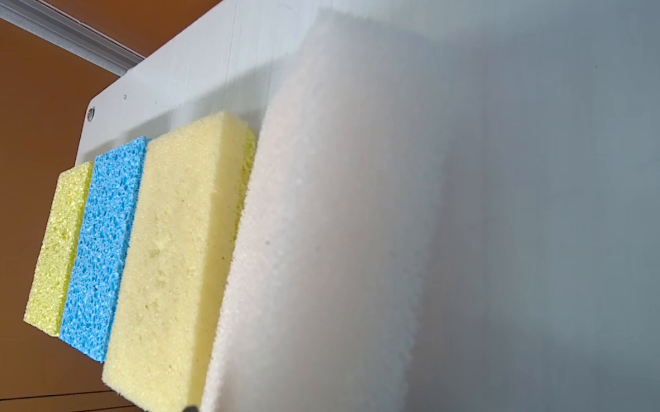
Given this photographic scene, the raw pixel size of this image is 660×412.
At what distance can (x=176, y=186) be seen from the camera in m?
0.16

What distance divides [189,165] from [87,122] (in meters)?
0.25

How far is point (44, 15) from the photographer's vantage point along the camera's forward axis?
57.6 cm

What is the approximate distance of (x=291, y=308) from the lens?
2.97 inches

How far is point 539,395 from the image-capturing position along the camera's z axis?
0.09 m

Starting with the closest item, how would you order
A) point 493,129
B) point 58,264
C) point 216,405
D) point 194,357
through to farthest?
point 216,405
point 493,129
point 194,357
point 58,264

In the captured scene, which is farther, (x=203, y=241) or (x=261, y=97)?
(x=261, y=97)

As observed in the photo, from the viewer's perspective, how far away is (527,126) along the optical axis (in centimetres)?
10.2

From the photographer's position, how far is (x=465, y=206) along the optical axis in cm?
10.7

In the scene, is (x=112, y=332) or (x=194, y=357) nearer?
(x=194, y=357)

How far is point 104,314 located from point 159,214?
7.4 cm

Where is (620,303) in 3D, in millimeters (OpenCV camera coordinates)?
(57, 18, 84)

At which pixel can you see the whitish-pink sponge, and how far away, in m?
[330,263], 0.077 m

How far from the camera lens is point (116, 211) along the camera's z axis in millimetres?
211

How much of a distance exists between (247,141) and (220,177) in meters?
0.02

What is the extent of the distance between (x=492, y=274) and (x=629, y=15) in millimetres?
62

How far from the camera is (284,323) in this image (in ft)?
0.24

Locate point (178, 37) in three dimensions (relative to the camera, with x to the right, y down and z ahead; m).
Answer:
(-0.103, -0.107, 0.242)
